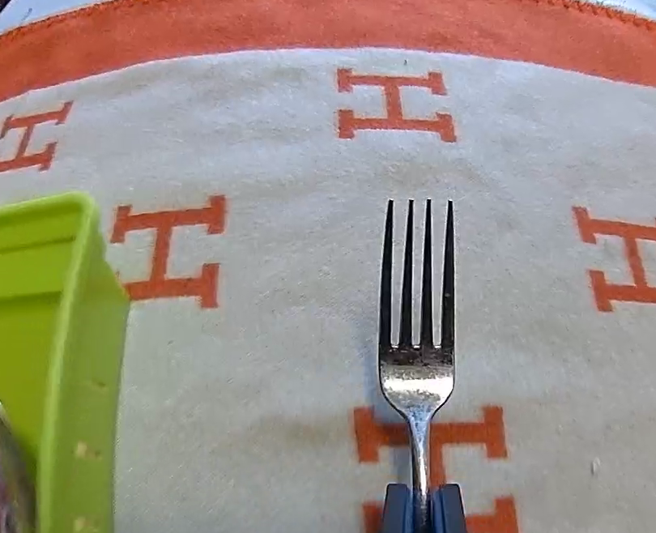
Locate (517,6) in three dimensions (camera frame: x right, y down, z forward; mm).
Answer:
(97, -153, 242)

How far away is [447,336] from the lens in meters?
0.138

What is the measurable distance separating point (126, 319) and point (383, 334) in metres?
0.088

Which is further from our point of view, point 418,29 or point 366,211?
point 418,29

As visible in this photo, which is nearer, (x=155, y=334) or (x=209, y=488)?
(x=209, y=488)

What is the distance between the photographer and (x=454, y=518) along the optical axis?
0.304 ft

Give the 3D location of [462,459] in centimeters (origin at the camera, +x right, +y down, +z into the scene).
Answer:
(3.9, 5.6, 13.5)

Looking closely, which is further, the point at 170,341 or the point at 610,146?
the point at 610,146

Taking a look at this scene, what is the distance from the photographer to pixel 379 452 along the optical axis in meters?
0.138

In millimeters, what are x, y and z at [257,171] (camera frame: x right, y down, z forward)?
(-27, -36, 187)

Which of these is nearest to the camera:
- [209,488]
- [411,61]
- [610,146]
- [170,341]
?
[209,488]

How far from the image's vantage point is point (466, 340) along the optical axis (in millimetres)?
152

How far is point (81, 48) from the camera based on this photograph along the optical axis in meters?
0.240

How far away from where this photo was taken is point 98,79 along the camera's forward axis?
0.731ft

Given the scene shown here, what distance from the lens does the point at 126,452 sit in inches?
5.56

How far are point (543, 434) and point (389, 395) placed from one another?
52 millimetres

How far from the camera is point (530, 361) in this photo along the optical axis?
0.148m

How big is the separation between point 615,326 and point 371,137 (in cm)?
11.5

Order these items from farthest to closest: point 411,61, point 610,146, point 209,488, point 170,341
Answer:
point 411,61
point 610,146
point 170,341
point 209,488

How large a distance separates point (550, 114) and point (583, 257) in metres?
0.073

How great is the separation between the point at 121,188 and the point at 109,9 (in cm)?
15.6

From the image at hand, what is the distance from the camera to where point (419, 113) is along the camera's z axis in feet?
0.650
